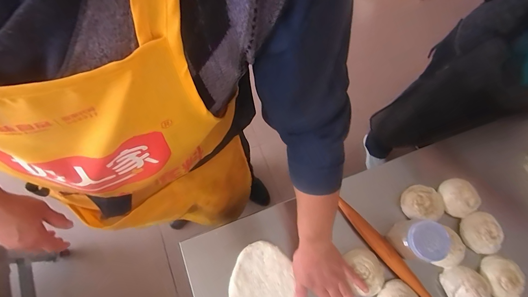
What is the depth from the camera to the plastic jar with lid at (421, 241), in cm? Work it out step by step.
Opposite edges: (385, 235), (450, 245)
Actual span parallel to the image plane ≈ 12.6 cm
Apparent span = √((450 − 385)² + (245 − 235)²) = 66 px
Focal length ≈ 280 px
Depth = focal length × actual span ÷ apparent span = 280 × 12.6 ÷ 66 = 53.5 cm
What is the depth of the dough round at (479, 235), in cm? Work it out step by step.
Opposite edges: (459, 232), (503, 232)
Actual span parallel to the image plane ≈ 9.3 cm
Apparent span = 503 − 459 = 44 px
Depth = focal length × actual span ÷ apparent span = 280 × 9.3 ÷ 44 = 59.2 cm
